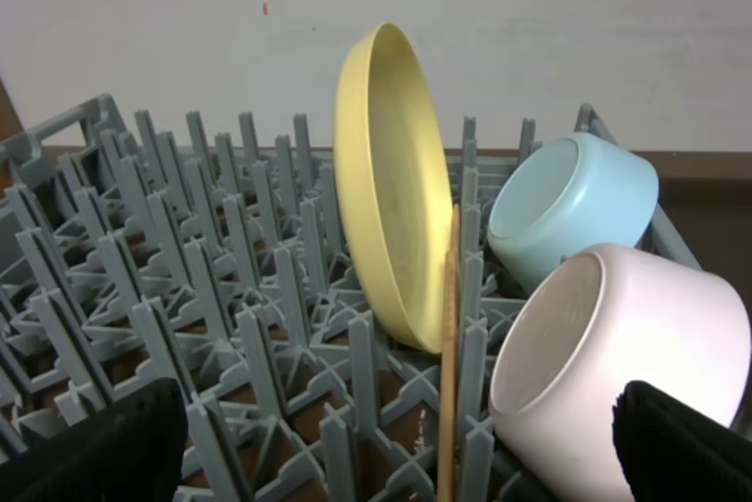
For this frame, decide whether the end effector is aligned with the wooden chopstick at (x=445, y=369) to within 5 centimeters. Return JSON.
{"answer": false}
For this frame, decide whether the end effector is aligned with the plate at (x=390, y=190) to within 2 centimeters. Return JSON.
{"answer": false}
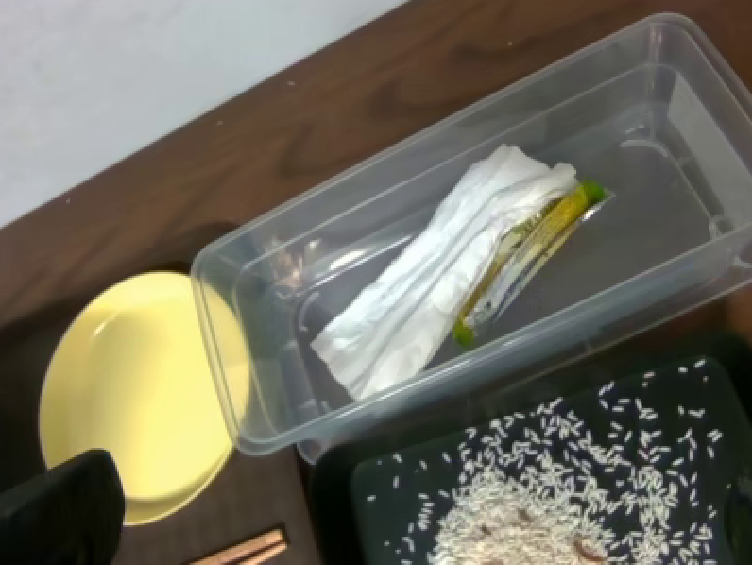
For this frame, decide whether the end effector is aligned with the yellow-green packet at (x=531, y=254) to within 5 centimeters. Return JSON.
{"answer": false}
